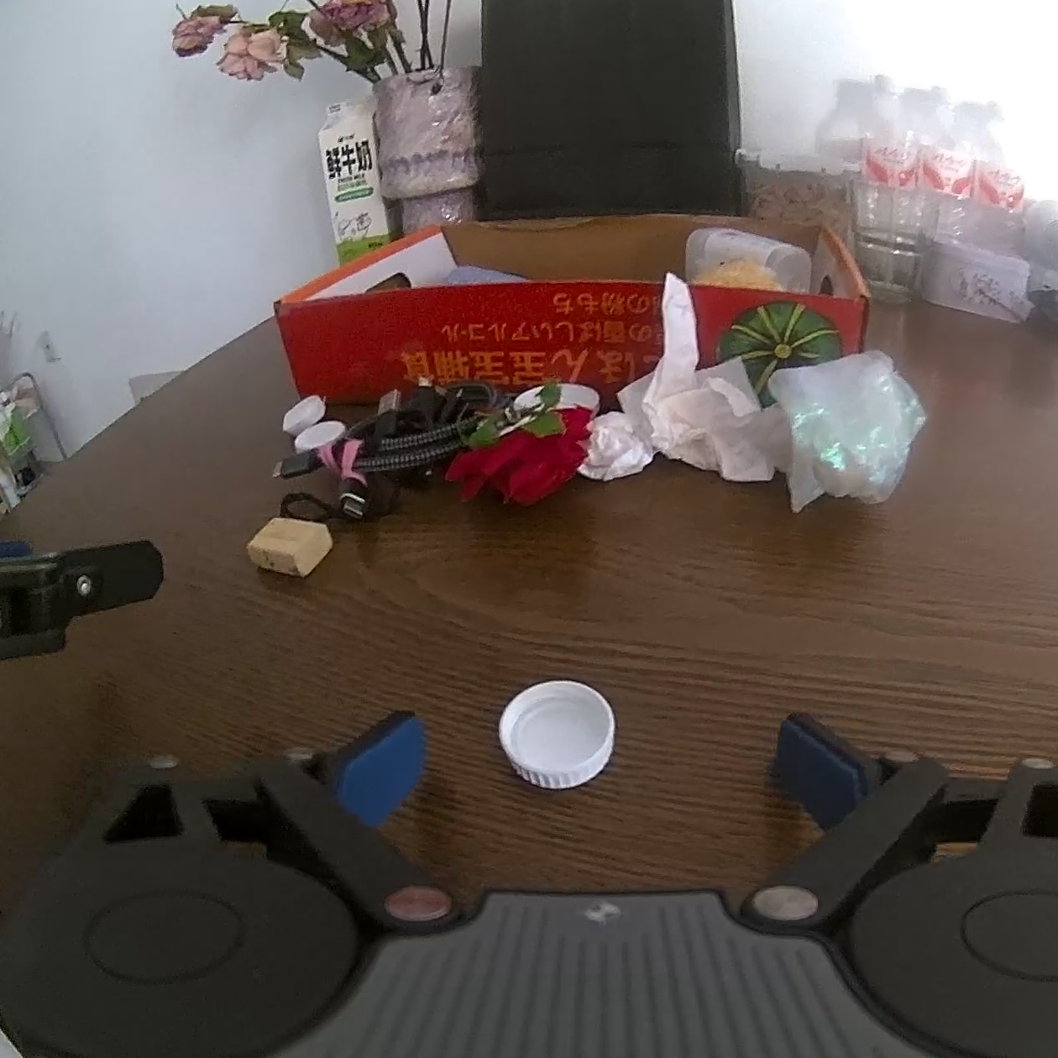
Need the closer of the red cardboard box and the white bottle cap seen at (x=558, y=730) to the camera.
the white bottle cap
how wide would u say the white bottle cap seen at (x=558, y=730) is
3.0cm
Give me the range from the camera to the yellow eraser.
22.5cm
